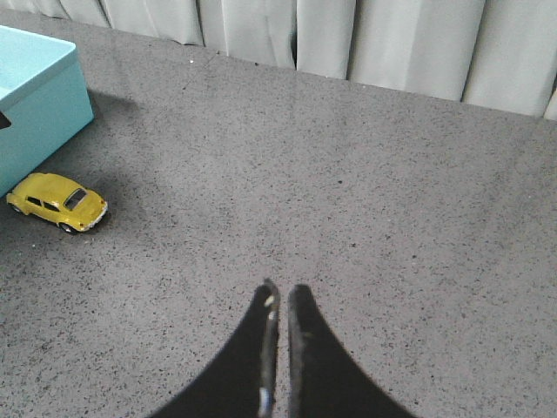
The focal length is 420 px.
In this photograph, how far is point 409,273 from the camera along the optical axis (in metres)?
0.415

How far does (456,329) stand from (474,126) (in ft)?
0.978

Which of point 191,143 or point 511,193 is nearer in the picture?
point 511,193

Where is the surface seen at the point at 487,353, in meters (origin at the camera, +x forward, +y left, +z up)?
(0.362, -0.174, -0.130)

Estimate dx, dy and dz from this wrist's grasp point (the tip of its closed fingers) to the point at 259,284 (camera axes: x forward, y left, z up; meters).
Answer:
(0.290, 0.022, -0.049)

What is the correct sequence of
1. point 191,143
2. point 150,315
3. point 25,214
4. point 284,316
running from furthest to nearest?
point 191,143
point 25,214
point 150,315
point 284,316

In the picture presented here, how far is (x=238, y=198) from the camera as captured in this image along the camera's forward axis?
482mm

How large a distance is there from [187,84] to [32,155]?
0.768ft

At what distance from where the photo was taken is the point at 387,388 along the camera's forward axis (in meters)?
0.344

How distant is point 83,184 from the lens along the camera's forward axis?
1.629ft

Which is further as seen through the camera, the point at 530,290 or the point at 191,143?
the point at 191,143

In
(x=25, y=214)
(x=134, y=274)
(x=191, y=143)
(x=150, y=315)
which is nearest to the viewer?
(x=150, y=315)

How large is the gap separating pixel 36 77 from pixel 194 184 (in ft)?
0.659

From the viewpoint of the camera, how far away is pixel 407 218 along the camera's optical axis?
46.1 centimetres

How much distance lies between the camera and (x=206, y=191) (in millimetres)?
489

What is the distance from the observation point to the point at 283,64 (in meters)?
0.653

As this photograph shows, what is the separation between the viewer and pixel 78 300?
1.303 ft

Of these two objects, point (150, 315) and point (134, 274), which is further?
point (134, 274)

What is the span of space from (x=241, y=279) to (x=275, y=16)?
0.376 metres

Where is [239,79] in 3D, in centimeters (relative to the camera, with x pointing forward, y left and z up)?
(64.1, 6.3, 18.1)

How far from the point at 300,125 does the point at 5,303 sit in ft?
1.252

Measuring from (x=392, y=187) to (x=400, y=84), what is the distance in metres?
0.199

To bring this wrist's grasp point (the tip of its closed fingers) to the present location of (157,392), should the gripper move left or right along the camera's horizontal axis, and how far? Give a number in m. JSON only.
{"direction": "left", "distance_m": 0.099}

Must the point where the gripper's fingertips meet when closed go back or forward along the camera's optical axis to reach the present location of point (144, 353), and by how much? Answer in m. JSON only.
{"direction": "forward", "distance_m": 0.245}

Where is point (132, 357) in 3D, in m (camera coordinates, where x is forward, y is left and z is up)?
(0.361, 0.125, -0.132)

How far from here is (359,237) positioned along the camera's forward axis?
1.458 ft

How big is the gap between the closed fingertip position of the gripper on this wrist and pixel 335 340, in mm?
34
